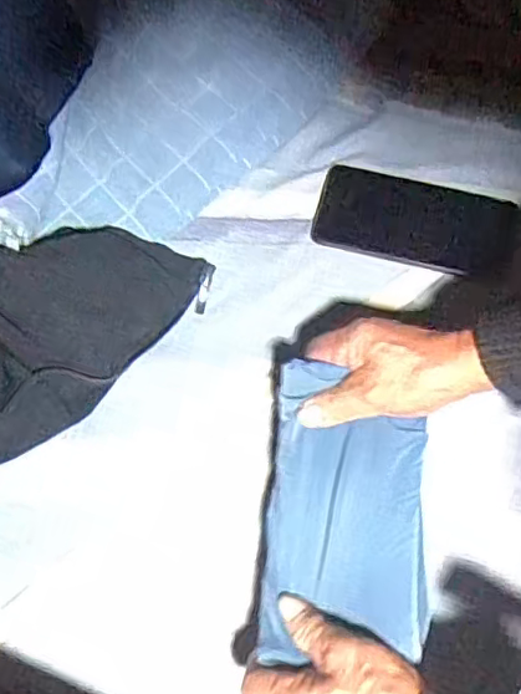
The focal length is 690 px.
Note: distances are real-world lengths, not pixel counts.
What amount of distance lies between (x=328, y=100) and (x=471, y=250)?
187 millimetres

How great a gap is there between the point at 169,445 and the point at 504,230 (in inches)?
13.37

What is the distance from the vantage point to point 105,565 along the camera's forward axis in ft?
1.814

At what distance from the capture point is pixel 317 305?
0.592m

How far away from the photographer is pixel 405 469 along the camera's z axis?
1.565 feet

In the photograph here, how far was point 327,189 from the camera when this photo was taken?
0.616 meters

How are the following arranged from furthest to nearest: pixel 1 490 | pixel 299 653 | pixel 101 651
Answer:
pixel 1 490 > pixel 101 651 > pixel 299 653

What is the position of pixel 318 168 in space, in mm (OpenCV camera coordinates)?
(53, -159, 623)

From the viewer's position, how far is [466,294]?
58.1 cm

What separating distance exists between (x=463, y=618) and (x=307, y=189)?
38.1cm

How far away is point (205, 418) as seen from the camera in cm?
58.5

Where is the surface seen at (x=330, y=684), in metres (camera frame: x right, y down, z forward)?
(0.042, 0.205, 0.405)

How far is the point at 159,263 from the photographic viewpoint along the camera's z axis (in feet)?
1.896

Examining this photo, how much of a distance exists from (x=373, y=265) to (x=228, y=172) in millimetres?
152

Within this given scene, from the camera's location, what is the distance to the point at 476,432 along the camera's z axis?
0.545 m

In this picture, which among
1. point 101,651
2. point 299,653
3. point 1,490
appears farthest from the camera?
point 1,490

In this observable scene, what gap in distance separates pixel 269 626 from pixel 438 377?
0.204 m

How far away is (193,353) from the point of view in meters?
0.594

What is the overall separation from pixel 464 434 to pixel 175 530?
249 millimetres

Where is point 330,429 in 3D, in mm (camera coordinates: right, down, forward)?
(50, 60, 491)

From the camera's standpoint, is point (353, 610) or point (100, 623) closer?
point (353, 610)

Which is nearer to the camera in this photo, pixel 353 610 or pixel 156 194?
pixel 353 610
